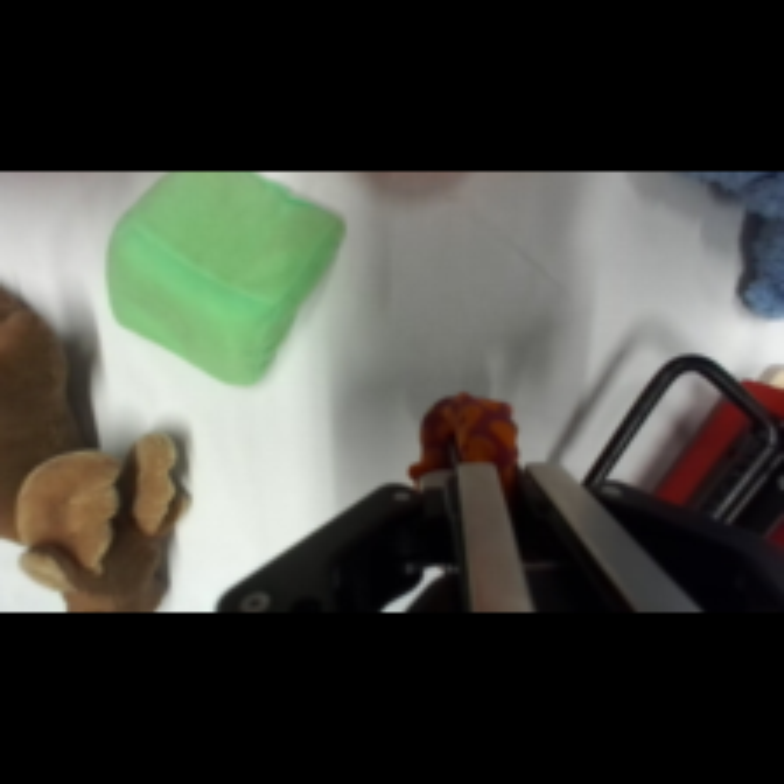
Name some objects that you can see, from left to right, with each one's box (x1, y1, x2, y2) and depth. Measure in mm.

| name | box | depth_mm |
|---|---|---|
| brown moose plush toy | [0, 290, 189, 612] | 207 |
| green fabric cube | [108, 172, 346, 385] | 176 |

